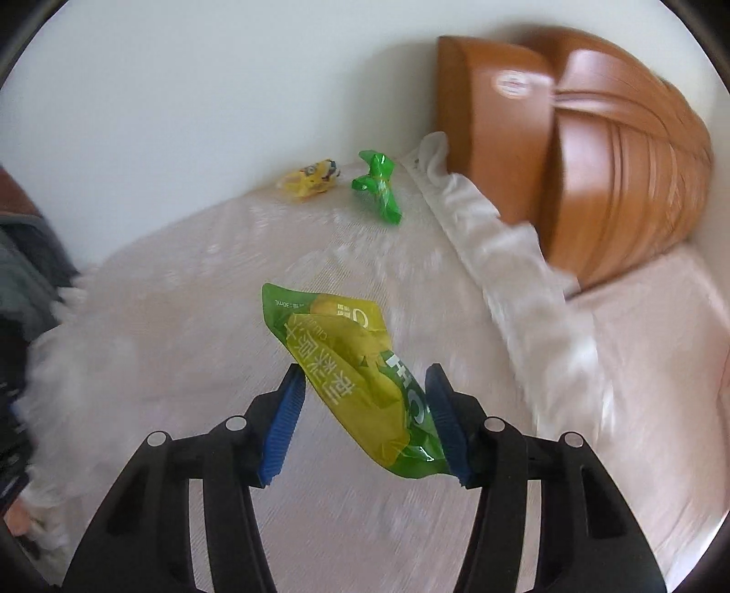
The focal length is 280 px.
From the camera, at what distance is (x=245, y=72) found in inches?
9.39

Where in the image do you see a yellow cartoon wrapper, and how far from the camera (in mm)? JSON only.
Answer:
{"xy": [313, 179], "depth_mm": 329}

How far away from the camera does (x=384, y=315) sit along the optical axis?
0.749 ft

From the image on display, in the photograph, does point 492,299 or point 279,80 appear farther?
point 279,80

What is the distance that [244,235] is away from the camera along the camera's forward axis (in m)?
0.312

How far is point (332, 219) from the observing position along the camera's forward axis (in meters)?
0.305

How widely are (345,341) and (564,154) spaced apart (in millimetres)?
388

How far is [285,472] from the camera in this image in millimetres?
166

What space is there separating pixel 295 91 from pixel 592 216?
1.583 feet

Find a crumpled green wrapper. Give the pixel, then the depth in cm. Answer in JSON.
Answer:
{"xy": [379, 187], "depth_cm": 27.6}

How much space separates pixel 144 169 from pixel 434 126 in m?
0.433

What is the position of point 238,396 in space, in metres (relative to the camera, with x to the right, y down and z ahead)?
(-0.100, 0.077, 0.199)

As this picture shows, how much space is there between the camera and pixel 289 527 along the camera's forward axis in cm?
14.2

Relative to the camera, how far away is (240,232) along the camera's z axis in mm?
316

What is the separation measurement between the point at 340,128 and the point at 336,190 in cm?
9.3

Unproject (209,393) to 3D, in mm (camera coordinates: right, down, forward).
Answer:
(-131, 79, 202)

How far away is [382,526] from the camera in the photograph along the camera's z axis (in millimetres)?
140

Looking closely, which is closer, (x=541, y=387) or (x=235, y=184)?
(x=541, y=387)

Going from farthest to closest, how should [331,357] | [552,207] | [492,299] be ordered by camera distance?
[552,207] > [492,299] > [331,357]
